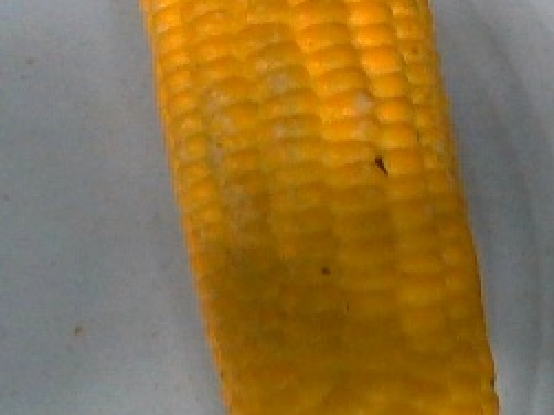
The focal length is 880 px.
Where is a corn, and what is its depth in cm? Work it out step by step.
Position in the image: (301, 102)
Endpoints: (182, 219), (455, 167)
Size in pixels = √((455 − 182)² + (219 − 167)²) = 278 px
Actual size ≈ 4.4 cm
Distance = focal length × actual size / size in pixels = 880 × 4.4 / 278 = 13.9 cm
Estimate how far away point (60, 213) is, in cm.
17.1
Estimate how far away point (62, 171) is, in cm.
17.3
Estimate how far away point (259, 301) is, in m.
0.13
